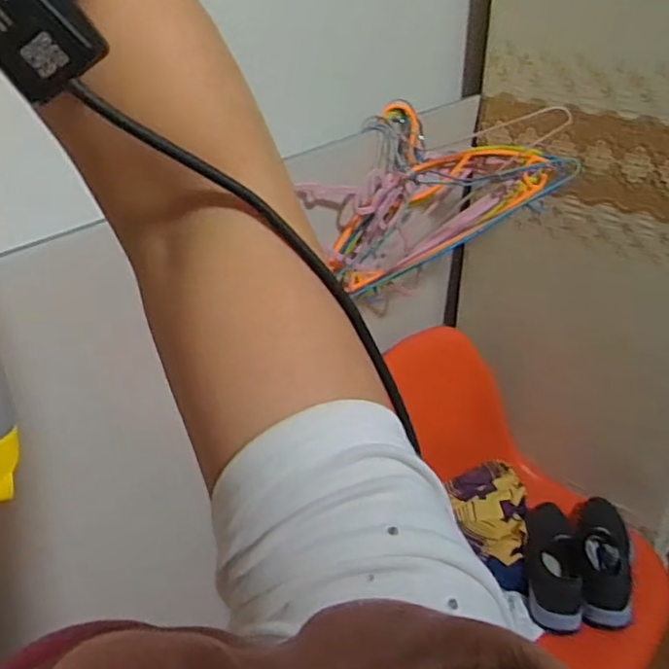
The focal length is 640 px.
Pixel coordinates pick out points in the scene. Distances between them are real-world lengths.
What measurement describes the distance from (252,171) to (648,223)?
35.33 inches

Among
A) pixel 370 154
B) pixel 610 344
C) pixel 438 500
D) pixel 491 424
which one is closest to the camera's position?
pixel 438 500

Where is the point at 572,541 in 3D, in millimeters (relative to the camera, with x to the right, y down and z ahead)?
(436, 379, 1166)

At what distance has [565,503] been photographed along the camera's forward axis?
4.236 ft

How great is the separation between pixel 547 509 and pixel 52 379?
0.947 m

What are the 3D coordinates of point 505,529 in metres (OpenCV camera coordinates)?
(0.326, 0.372, 1.213)

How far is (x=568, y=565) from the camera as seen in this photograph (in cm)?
117.6

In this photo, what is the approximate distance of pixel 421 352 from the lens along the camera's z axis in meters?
1.369

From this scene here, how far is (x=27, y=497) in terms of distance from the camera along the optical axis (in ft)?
2.139

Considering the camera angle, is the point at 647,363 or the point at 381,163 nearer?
the point at 381,163

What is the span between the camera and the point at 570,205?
3.515ft

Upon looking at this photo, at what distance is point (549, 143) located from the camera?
107.0 cm

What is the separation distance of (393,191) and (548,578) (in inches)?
27.72

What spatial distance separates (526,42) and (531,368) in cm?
65.7

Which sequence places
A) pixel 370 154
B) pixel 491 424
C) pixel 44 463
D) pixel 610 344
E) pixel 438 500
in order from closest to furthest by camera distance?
pixel 438 500 < pixel 44 463 < pixel 370 154 < pixel 610 344 < pixel 491 424

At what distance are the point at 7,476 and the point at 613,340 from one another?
43.05 inches

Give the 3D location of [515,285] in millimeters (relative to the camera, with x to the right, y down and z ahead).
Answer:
(368, -100, 1289)

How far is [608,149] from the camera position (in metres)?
1.034

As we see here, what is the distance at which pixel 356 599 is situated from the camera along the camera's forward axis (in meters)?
0.205

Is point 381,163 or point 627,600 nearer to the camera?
point 381,163

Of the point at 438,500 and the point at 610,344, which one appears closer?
the point at 438,500

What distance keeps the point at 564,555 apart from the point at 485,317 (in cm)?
50.7

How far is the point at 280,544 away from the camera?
214mm
